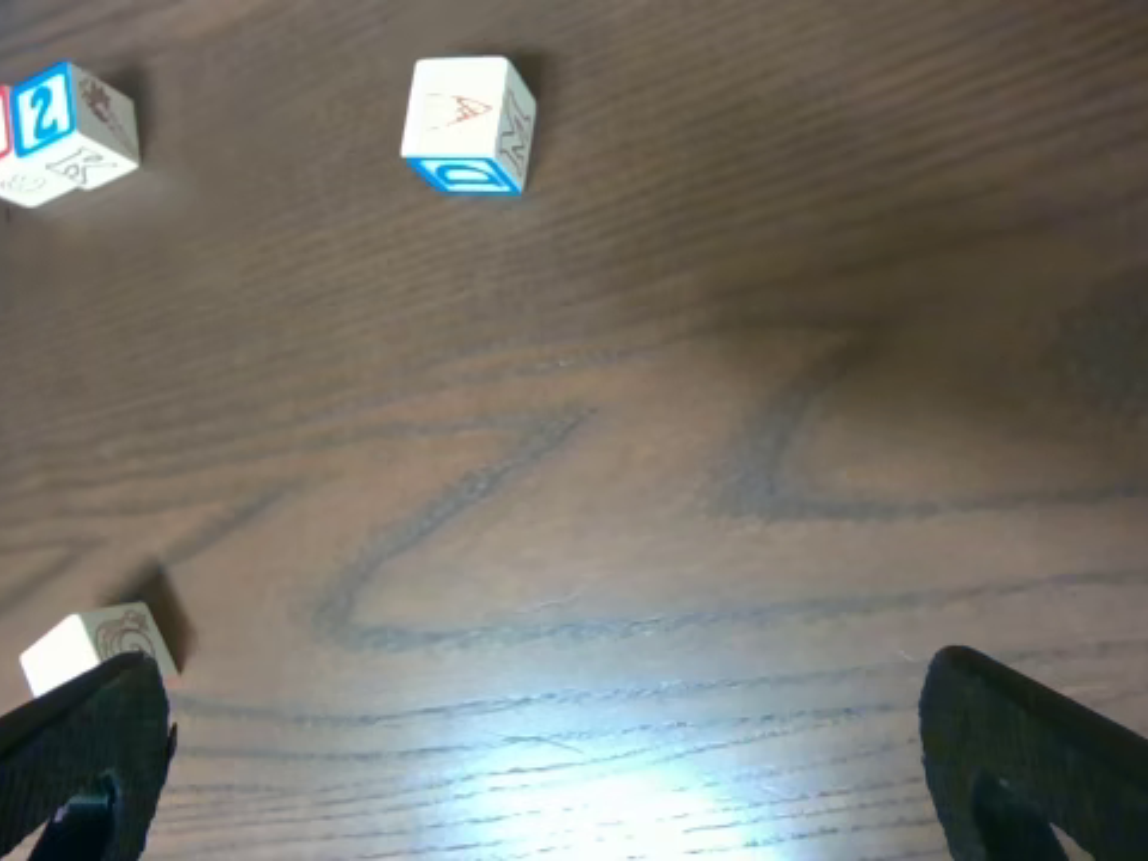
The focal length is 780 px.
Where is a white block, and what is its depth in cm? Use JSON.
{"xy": [469, 130], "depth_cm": 22.3}
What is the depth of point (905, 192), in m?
0.210
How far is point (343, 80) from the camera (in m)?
0.272
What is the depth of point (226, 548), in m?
0.270
